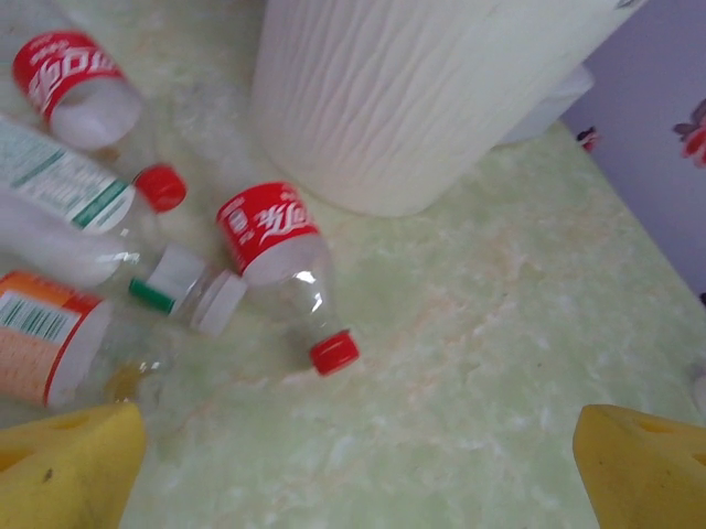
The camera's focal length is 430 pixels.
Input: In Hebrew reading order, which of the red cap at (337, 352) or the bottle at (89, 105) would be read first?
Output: The red cap
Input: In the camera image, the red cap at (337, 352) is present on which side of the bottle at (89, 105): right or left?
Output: Right
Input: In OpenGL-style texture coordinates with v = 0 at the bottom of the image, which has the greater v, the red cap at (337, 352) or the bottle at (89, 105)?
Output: The bottle
